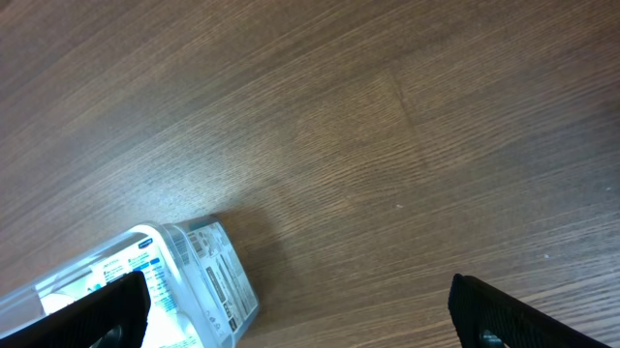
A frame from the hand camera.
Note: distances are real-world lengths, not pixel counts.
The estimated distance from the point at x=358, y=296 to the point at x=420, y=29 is 24 centimeters.
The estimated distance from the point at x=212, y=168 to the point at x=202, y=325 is 15 centimeters.
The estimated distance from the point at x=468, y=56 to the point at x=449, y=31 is 3 centimeters.
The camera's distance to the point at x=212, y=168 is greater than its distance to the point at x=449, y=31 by 6 centimeters.
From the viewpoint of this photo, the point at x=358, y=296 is 29 centimeters away.
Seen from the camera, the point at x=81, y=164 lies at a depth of 36 centimeters.
